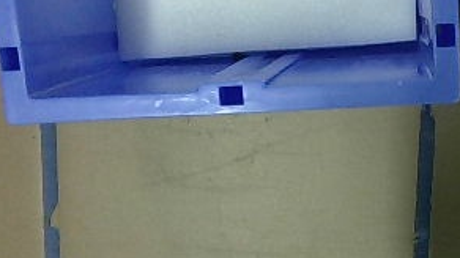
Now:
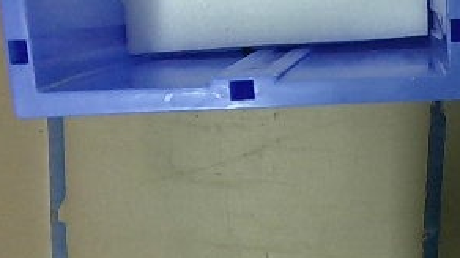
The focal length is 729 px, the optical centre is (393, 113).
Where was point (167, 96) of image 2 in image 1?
[157, 102]
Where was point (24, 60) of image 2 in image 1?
[15, 67]
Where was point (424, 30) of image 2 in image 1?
[413, 35]
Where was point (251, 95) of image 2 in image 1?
[240, 100]
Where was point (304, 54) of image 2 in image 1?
[294, 59]
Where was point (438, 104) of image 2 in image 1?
[428, 108]
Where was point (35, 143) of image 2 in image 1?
[28, 150]
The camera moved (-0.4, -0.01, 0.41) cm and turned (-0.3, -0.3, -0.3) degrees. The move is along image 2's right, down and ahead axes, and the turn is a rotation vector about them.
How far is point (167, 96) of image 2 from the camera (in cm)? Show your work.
Match in image 1: (157, 102)
Lens distortion: small
With the camera's turn undone = (157, 102) rotated by (0.3, 0.3, 0.3) degrees = (161, 97)
Disparity in x = 161 - 167 = -6 px, too small to triangulate
Estimated depth ~ 31.6 cm
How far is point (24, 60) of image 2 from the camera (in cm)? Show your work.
Match in image 1: (15, 67)
Lens distortion: small
With the camera's turn undone = (15, 67) rotated by (0.3, 0.3, 0.3) degrees = (20, 61)
Disparity in x = 20 - 24 = -4 px, too small to triangulate
Estimated depth ~ 31.5 cm
